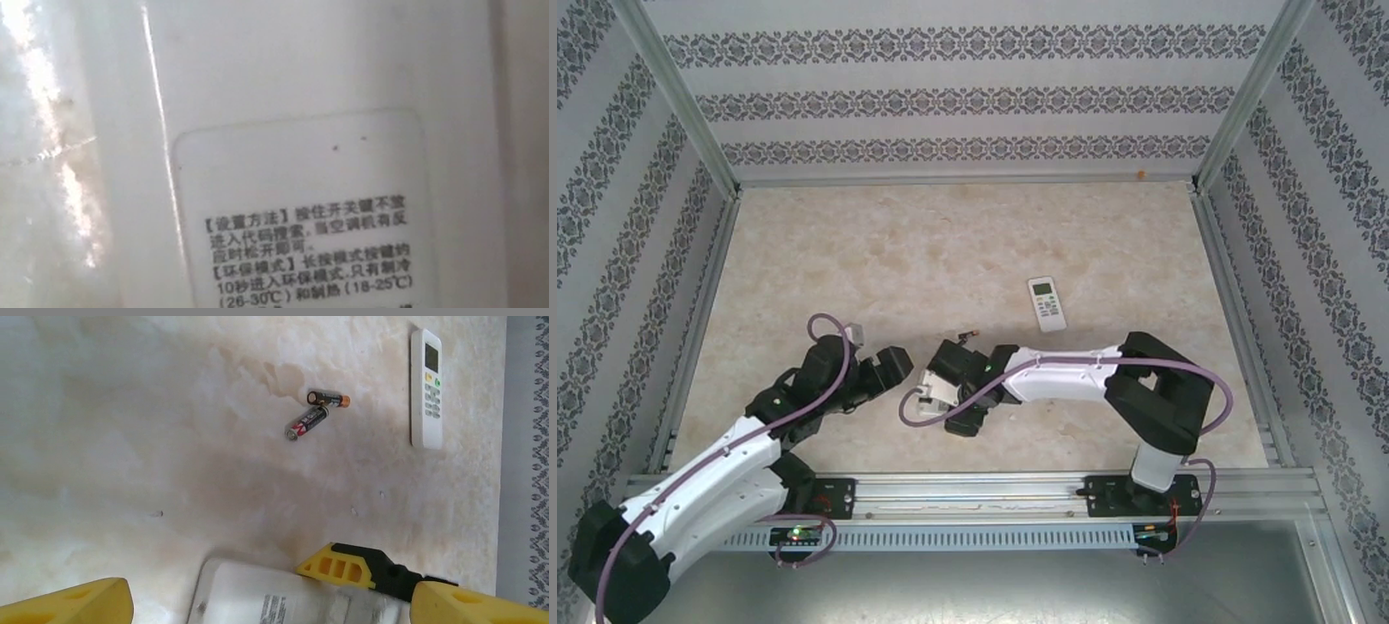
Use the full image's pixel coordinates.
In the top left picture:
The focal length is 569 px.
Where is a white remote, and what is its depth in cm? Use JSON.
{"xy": [319, 187], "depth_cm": 7.2}
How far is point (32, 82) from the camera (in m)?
0.085
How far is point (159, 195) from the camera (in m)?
0.071
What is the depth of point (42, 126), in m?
0.086
